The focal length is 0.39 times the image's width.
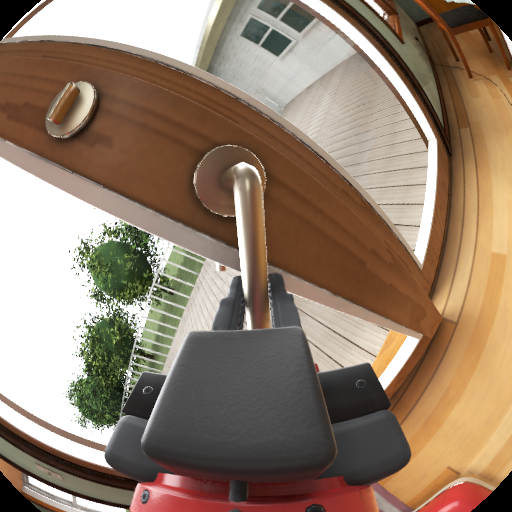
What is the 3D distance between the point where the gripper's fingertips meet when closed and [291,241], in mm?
58

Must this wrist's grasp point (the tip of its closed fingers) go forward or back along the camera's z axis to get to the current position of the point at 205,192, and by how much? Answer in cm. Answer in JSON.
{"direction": "back", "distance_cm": 1.9}

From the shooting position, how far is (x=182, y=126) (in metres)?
0.134

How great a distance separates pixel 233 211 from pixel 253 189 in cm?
5.3

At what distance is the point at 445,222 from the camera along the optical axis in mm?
660

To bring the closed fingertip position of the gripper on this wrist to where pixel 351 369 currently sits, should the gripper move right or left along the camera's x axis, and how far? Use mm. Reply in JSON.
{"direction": "right", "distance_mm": 30}

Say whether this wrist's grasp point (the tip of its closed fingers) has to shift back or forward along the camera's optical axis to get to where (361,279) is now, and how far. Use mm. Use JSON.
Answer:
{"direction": "forward", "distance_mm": 83}

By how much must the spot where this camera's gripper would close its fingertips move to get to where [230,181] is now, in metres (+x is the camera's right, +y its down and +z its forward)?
(-0.018, -0.072, -0.042)

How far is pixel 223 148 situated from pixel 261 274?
0.103 m

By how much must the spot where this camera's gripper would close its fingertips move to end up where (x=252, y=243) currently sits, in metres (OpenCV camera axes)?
(-0.003, -0.030, -0.048)

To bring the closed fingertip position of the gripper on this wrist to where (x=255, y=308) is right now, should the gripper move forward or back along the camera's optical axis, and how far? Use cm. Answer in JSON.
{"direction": "back", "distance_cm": 3.4}

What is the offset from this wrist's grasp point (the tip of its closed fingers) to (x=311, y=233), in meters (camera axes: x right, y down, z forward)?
(0.056, -0.046, 0.035)

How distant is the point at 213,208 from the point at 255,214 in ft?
0.176

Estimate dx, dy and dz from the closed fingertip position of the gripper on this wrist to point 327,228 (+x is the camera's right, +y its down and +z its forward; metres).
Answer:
(0.076, -0.053, 0.040)

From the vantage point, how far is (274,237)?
189 millimetres

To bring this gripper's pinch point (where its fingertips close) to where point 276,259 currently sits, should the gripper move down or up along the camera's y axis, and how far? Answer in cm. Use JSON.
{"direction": "up", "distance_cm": 2.0}

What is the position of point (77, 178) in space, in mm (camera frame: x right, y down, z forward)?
(-147, -64, 110)

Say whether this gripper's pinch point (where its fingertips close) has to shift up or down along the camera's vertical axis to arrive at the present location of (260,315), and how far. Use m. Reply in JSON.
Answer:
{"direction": "down", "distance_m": 0.018}

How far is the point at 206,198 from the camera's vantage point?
0.492 feet

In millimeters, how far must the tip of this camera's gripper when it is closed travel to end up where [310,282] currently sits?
80
